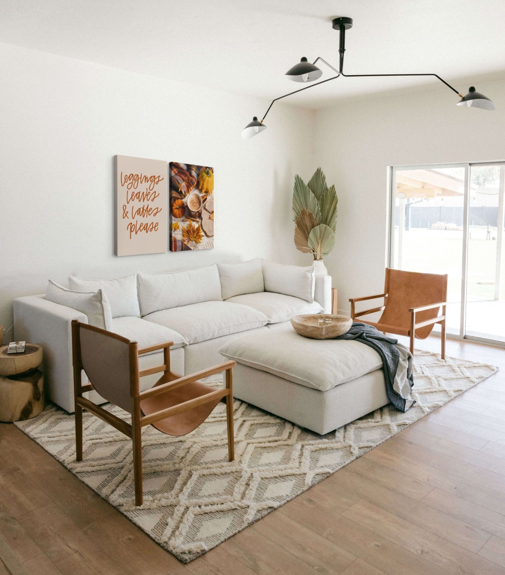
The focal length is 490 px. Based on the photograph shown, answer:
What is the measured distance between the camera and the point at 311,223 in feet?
18.9

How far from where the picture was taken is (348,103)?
19.1ft

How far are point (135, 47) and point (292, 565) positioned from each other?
3.59m

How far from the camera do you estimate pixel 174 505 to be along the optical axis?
226 centimetres

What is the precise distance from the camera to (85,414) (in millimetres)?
3262

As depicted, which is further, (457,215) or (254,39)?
(457,215)

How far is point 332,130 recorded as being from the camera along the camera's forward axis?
607 centimetres

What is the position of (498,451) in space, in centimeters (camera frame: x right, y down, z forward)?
(141, 94, 281)

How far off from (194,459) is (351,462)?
861 millimetres

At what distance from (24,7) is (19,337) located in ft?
7.30

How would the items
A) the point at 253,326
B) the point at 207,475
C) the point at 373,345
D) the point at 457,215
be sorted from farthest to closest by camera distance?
the point at 457,215 → the point at 253,326 → the point at 373,345 → the point at 207,475

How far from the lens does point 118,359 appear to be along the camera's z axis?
7.19ft

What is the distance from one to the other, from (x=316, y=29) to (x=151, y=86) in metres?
1.81

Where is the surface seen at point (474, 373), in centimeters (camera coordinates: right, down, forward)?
(185, 72, 409)

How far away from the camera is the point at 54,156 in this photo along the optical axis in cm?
394

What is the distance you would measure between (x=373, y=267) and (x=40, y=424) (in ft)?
13.5

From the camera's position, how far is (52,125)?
3910 mm

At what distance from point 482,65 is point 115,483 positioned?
4.34 m

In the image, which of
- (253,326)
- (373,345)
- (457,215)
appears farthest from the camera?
(457,215)

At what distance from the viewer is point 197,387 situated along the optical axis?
2.70 meters

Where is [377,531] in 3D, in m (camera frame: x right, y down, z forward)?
(0.54, 1.05, 2.10)

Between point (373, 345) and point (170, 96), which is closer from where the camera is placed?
point (373, 345)

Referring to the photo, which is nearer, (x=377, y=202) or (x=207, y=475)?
(x=207, y=475)
